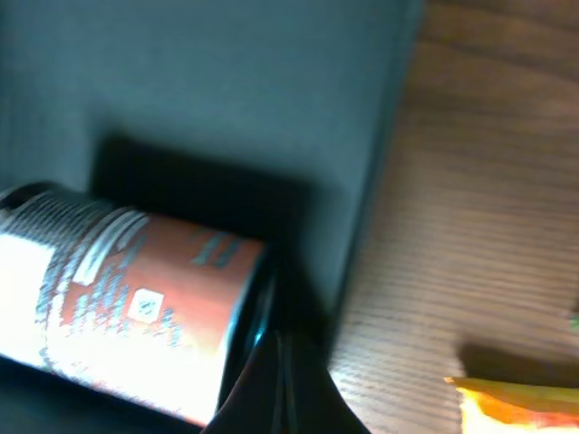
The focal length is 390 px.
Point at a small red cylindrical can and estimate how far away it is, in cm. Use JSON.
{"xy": [115, 294], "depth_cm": 12.0}
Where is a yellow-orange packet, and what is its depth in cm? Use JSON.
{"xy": [506, 409], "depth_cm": 14.5}
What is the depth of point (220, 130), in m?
0.165
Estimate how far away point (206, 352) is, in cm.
11.4
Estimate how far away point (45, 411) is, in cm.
13.7
